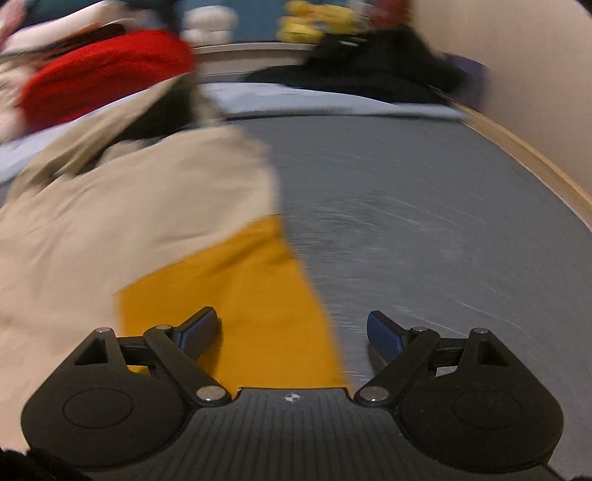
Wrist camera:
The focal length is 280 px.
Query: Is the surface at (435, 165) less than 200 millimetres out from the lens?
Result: no
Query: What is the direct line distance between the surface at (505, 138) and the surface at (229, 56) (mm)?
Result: 1045 millimetres
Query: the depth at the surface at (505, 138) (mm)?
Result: 510 millimetres
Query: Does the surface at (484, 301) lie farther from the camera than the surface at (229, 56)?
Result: no
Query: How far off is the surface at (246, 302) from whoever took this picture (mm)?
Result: 163 millimetres
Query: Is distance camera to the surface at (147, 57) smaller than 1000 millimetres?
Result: yes
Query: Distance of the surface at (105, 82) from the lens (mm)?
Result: 495 millimetres
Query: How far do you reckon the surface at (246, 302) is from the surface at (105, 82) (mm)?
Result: 734 millimetres
